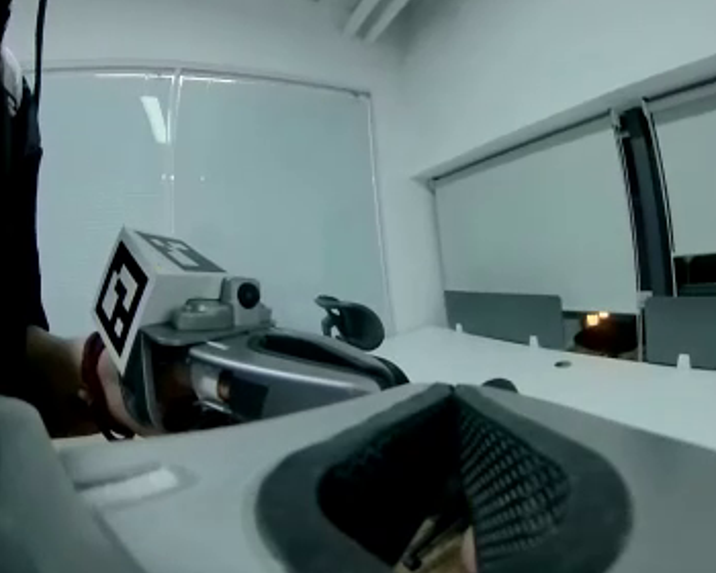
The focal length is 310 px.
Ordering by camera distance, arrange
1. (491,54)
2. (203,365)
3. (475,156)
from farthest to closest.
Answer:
1. (475,156)
2. (491,54)
3. (203,365)

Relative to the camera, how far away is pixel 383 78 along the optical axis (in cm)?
188.0

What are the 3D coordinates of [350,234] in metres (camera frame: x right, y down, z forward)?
(-0.050, -0.317, 1.913)

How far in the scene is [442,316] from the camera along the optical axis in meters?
2.15

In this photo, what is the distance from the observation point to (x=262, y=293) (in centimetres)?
175.1

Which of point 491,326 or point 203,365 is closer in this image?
point 203,365

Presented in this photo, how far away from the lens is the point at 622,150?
854mm

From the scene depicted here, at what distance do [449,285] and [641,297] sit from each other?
1286 mm

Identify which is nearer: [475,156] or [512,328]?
[512,328]

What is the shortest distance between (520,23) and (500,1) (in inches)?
9.57

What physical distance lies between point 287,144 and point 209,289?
69.10 inches

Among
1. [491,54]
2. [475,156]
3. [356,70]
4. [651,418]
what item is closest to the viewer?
[651,418]

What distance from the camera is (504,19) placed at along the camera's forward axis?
1.08 m

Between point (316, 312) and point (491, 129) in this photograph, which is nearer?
point (491, 129)

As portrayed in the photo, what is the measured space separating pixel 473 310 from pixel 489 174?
787mm

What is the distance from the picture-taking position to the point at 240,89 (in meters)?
1.59

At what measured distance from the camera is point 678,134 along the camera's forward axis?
0.64 meters

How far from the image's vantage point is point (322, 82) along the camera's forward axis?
5.677ft

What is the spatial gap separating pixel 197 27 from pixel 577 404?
102.39 inches

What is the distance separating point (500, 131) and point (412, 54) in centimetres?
114.0

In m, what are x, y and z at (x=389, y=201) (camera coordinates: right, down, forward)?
(0.195, -0.556, 1.986)

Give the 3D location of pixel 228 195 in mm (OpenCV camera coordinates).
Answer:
(-714, -462, 1642)

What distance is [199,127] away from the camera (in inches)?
60.87
